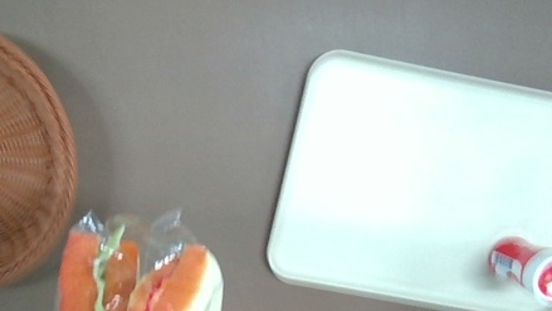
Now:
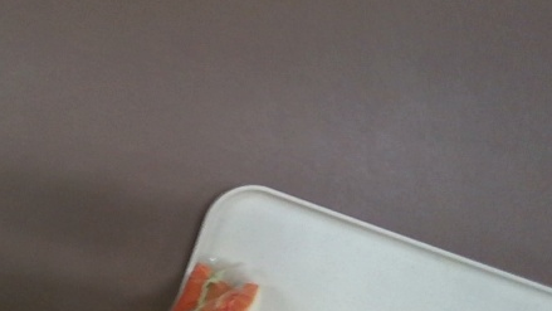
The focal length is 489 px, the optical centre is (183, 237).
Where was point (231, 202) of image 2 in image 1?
[323, 62]
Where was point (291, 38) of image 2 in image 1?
out of view
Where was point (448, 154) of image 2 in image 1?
[454, 10]
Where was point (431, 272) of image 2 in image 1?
[450, 89]
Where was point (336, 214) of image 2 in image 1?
[389, 60]
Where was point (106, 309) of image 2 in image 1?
[244, 150]
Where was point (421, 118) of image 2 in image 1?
out of view
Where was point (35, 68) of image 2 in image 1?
out of view
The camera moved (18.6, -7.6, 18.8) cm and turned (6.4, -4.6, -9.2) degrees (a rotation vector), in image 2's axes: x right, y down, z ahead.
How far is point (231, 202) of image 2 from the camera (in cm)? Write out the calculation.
Same point in image 1: (323, 62)
Lens distortion: small
With the camera's turn undone = (323, 62) rotated by (-6.4, 4.6, 9.2) degrees = (384, 145)
Disparity in x = 384 − 231 = 153 px
Pixels from centre = 384 − 183 = 201 px
Depth = (focal length × move right − pixels from centre × move ahead) / disparity = (489 × 18.6 − 201 × 18.8) / 153 = (9095.4 − 3778.8) / 153 = 5316.6 / 153 = 34.7 cm
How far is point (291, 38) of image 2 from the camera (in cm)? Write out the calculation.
Same point in image 1: out of view, so can't triangulate
Estimated depth ≈ 33.3 cm
